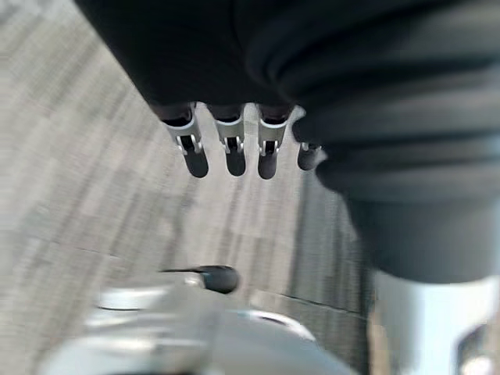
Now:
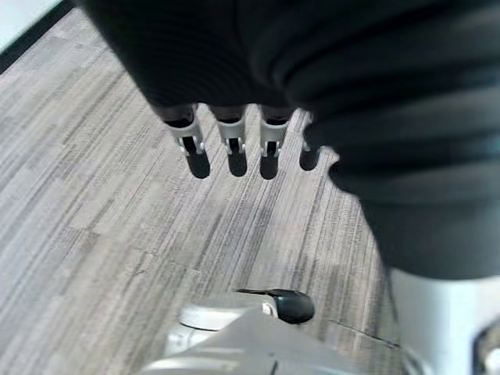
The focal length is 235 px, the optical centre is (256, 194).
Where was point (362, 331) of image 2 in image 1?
[281, 293]
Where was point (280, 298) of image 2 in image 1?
[206, 274]
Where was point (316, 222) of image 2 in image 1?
[242, 199]
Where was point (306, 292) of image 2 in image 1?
[232, 265]
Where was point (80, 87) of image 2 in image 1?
out of view
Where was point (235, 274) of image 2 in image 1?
[158, 256]
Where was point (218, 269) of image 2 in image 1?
[138, 253]
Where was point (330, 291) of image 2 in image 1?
[254, 262]
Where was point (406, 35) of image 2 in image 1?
on the gripper
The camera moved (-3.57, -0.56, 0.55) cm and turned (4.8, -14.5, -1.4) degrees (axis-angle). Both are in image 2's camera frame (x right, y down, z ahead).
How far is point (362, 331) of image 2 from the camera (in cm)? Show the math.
Match in image 1: (281, 293)
Lens distortion: small
Corrected for the turn = (281, 293) rotated by (-4.8, 14.5, 1.4) degrees = (344, 326)
Disparity in x = 344 - 362 = -18 px
Pixels from centre = 344 - 256 = 88 px
Depth = (focal length * move right - pixels from centre * move ahead) / disparity = (235 * (-3.57) - 88 * 0.55) / (-18) = (-838.95 - 48.4) / (-18) = -887.35 / (-18) = 49.3 cm
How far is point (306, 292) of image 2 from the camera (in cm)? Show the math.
Match in image 1: (232, 265)
Lens distortion: small
Corrected for the turn = (232, 265) rotated by (-4.8, 14.5, 1.4) degrees = (290, 288)
Disparity in x = 290 - 306 = -16 px
Pixels from centre = 290 - 256 = 34 px
Depth = (focal length * move right - pixels from centre * move ahead) / disparity = (235 * (-3.57) - 34 * 0.55) / (-16) = (-838.95 - 18.7) / (-16) = -857.65 / (-16) = 53.6 cm
